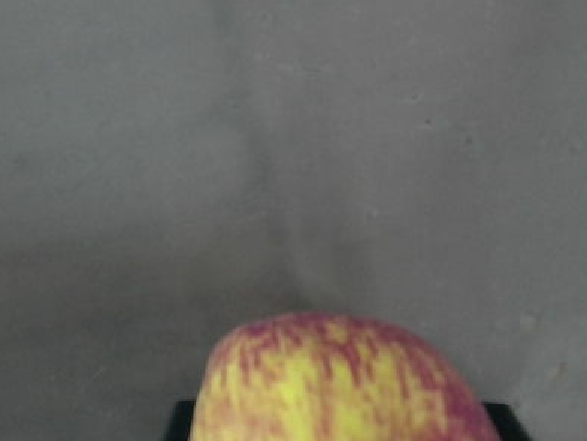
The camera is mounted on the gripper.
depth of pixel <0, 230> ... 159 mm
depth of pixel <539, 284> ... 162 mm
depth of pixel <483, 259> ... 160 mm
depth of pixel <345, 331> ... 128 mm
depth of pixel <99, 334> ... 166 mm
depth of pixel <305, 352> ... 122 mm
